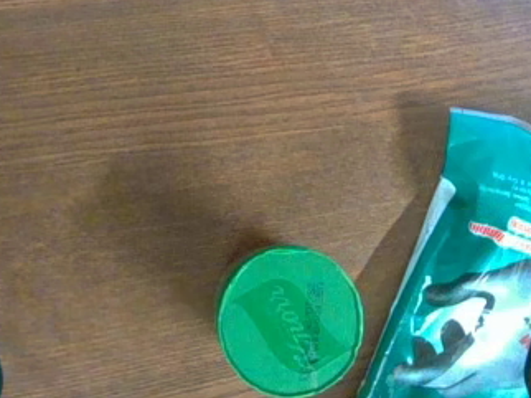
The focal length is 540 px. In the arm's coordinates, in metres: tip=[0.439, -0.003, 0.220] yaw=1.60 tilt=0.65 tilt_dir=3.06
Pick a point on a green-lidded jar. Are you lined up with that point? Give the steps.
Green-lidded jar: pixel (289, 298)
Spot straight below the gripper: (236, 302)
Error right in the image ≈ 0.024 m
Error up in the image ≈ 0.002 m
Image right, in the arm's axes = (cos(yaw), sin(yaw)) = (cos(1.60), sin(1.60)) = (-0.029, 1.000)
Image up, in the arm's axes = (-sin(yaw), cos(yaw)) = (-1.000, -0.029)
Move = error right * image right + error up * image up = 0.024 * (-0.029, 1.000) + 0.002 * (-1.000, -0.029) = (-0.003, 0.024) m
Goal = tip + move = (0.439, -0.003) + (-0.003, 0.024) = (0.436, 0.021) m
Distance to move = sqrt((-0.003)^2 + 0.024^2) = 0.024 m
Lined up (within 0.02 m)? 0.024 >= 0.02, so no
